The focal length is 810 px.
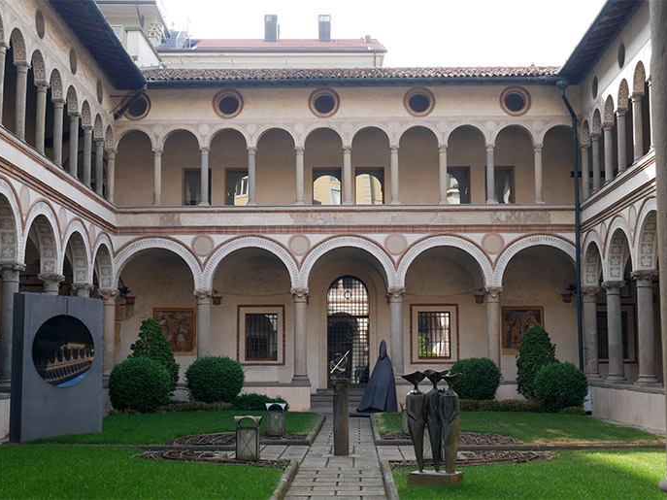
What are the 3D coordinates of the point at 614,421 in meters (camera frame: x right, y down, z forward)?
(6.82, 4.17, 19.64)

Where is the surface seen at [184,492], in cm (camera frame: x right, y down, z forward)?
(-164, 267, 892)

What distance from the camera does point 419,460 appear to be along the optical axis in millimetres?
9865

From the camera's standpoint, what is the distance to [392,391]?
70.5 ft

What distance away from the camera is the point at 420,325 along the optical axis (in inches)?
1084

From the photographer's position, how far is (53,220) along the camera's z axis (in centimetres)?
1911

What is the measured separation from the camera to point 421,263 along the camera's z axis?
2732 cm

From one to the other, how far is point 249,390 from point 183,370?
4.22 m

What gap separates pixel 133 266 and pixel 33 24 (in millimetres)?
10339

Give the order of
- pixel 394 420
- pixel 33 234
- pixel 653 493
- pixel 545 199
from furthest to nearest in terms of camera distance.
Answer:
pixel 545 199, pixel 33 234, pixel 394 420, pixel 653 493

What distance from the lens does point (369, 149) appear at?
26.7 metres

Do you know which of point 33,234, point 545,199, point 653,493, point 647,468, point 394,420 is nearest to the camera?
point 653,493

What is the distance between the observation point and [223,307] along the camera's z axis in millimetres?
27429

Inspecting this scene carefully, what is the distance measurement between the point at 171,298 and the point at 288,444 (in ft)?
44.3

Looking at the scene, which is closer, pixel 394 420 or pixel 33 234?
pixel 394 420

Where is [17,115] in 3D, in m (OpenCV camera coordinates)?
(-6.71, -2.87, 17.22)

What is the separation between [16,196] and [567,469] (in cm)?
1210

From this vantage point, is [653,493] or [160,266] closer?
[653,493]

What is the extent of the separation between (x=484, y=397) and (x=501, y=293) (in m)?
4.69

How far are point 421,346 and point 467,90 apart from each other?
867cm

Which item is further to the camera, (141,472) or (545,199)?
(545,199)

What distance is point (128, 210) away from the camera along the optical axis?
2426 centimetres

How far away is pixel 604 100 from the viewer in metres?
21.7
